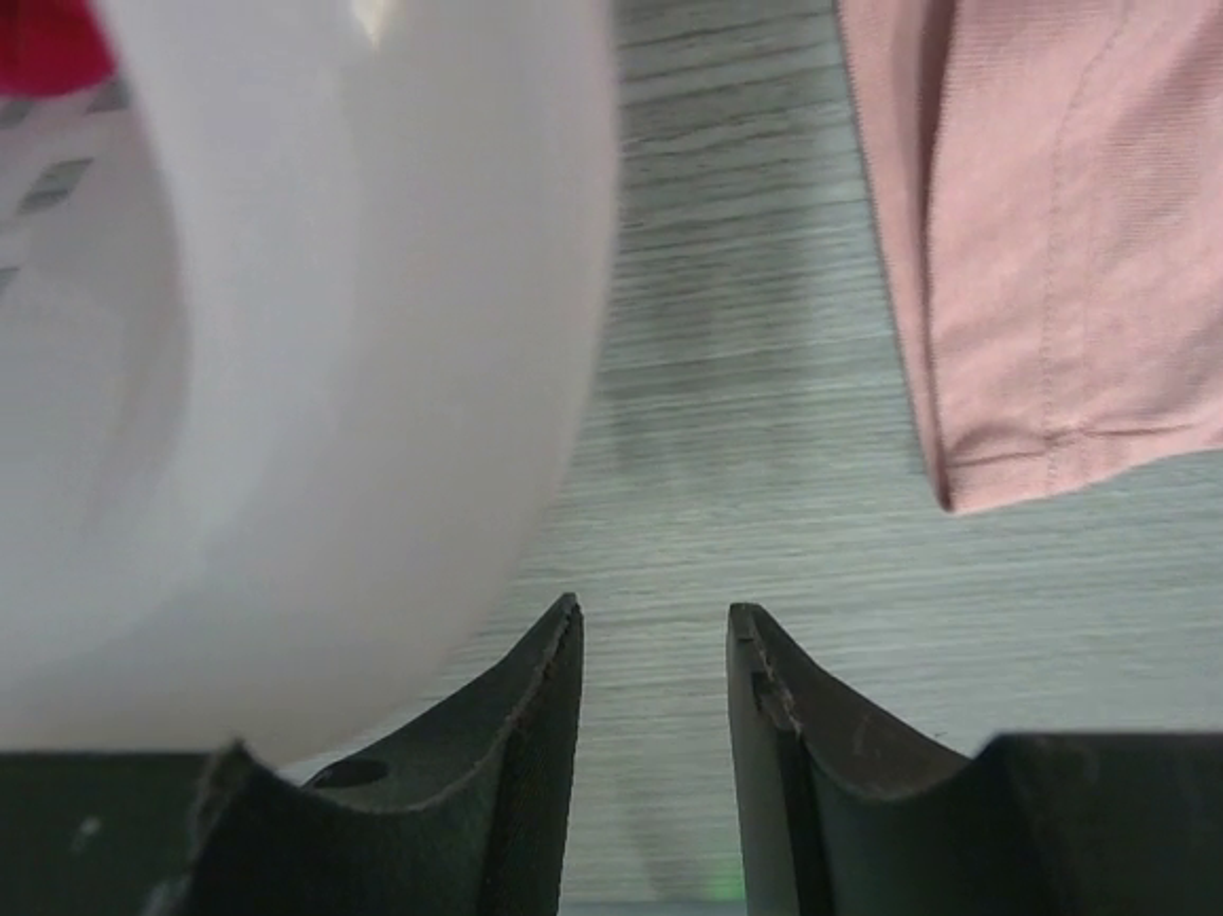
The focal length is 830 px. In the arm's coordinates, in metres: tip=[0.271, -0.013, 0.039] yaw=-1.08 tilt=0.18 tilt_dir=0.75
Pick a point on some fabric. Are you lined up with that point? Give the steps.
Fabric: pixel (1111, 185)
Spot straight below the gripper: (668, 501)
Offset right in the picture ≈ 0.066 m
Offset up in the picture ≈ 0.069 m
Picture right, in the arm's axes = (cos(yaw), sin(yaw)) = (cos(-1.08), sin(-1.08)) = (0.471, -0.882)
Picture up, in the arm's axes = (-sin(yaw), cos(yaw)) = (0.882, 0.471)
Move = offset right × picture right + offset up × picture up = 0.066 × (0.471, -0.882) + 0.069 × (0.882, 0.471) = (0.092, -0.026) m
New position = tip + move = (0.271, -0.013) + (0.092, -0.026) = (0.363, -0.039) m
Distance to move = √(0.092² + (-0.026)²) = 0.096 m
Lined up (within 0.02 m)? 0.096 ≥ 0.02, so no
